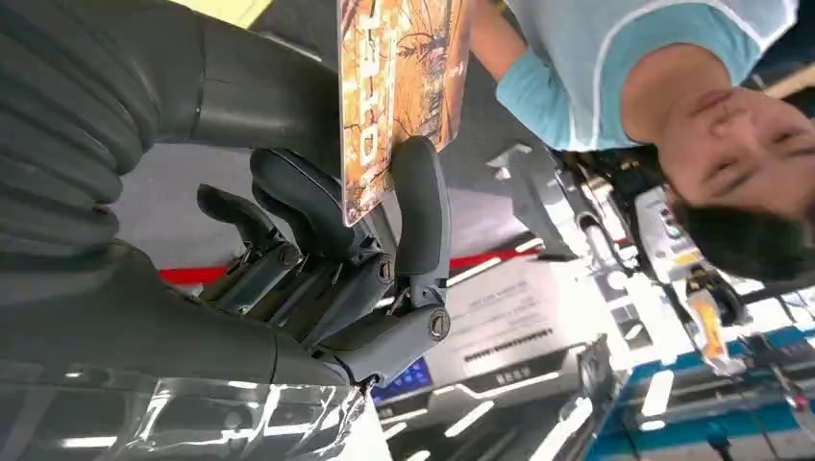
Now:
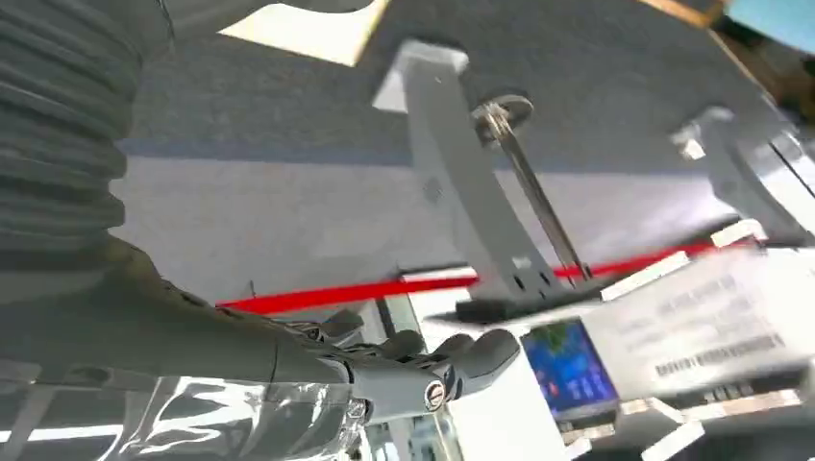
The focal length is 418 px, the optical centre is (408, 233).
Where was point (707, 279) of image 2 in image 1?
[508, 282]
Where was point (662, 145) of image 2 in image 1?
[482, 168]
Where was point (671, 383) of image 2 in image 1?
[474, 369]
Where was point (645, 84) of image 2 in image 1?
[470, 115]
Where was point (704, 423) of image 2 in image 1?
[495, 400]
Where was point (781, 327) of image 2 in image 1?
[554, 322]
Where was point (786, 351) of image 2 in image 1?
[555, 340]
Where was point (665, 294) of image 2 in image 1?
[476, 293]
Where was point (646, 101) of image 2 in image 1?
[470, 129]
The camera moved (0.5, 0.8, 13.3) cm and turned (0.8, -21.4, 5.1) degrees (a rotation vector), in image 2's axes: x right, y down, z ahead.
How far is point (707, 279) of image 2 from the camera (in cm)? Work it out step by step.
Same point in image 1: (508, 282)
Lens distortion: small
Corrected for the turn = (508, 282) rotated by (-0.8, 21.4, -5.1) degrees = (705, 279)
Parallax in x = 705 - 707 = -2 px, too small to triangulate
Depth by eye ~ 635.0 cm
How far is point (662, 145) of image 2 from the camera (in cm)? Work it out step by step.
Same point in image 1: (482, 168)
Lens distortion: small
Corrected for the turn = (482, 168) rotated by (-0.8, 21.4, -5.1) degrees = (656, 150)
Parallax in x = 656 - 662 = -6 px, too small to triangulate
Depth by eye ~ 297.9 cm
